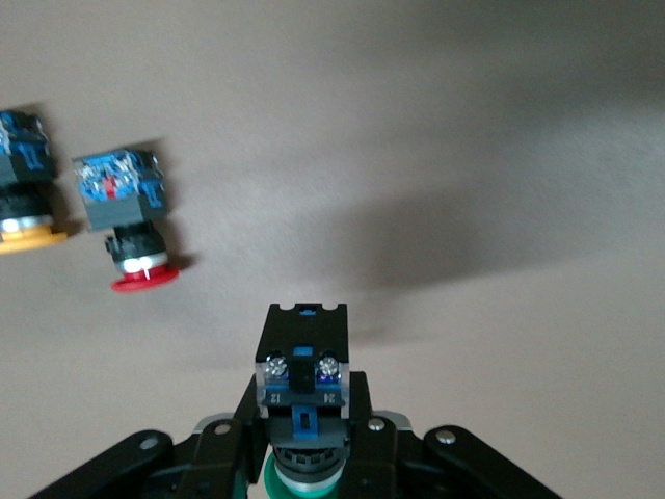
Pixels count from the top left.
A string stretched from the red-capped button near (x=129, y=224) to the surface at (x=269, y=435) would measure 0.149 meters.
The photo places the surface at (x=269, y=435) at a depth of 0.131 meters.
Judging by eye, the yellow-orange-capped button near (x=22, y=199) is 0.225 meters from the camera.
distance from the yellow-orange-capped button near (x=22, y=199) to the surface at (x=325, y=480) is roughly 0.223 meters
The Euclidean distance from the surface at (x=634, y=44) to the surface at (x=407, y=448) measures 0.224 meters.
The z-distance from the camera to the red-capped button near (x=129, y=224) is 0.221 meters.
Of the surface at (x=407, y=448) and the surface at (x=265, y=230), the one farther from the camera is the surface at (x=265, y=230).
